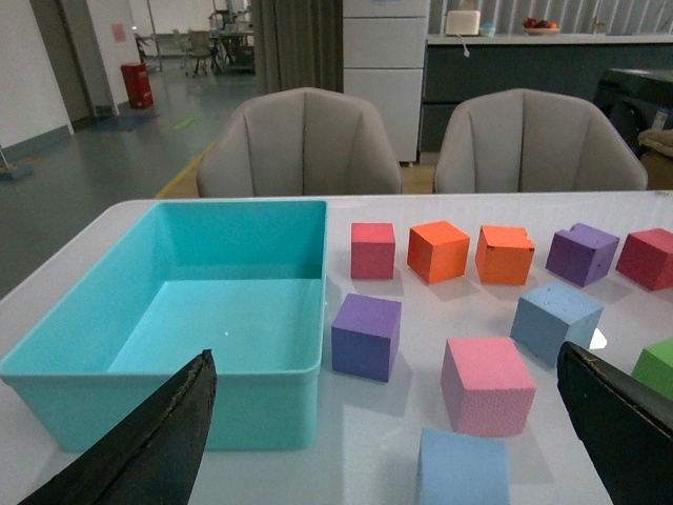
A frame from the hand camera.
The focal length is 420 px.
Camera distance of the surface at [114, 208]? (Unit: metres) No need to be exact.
0.82 m.

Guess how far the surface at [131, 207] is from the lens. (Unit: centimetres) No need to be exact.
82 cm.

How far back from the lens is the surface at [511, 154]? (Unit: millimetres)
1030 mm.

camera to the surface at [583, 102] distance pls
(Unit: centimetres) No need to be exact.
101 cm.

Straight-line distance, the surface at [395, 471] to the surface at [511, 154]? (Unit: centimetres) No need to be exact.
90 cm.

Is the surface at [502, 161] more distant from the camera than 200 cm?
No.

